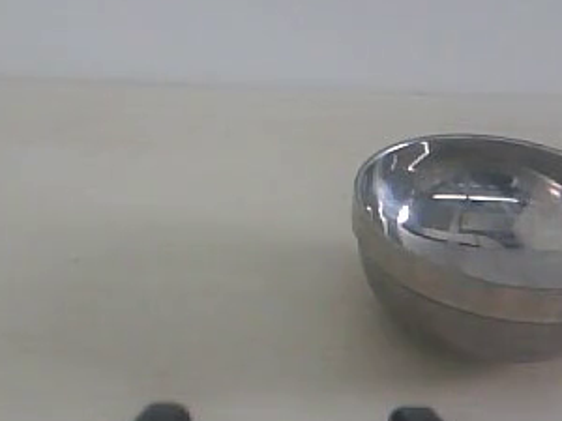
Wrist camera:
Can you tell me whether pixel x=85, y=377 or pixel x=90, y=130 is closer to the camera?
Answer: pixel x=85, y=377
Is pixel x=193, y=371 more distant from the camera than 200 millimetres?
Answer: Yes
Of pixel x=426, y=234 and pixel x=220, y=416, which has the smaller depth?
Answer: pixel x=220, y=416
Where along the depth axis is pixel x=544, y=193, counting from the camera, in millimetres? Digits only.
Answer: 491
What's the depth to pixel x=296, y=335, in millimetres? Digits only.
Answer: 430
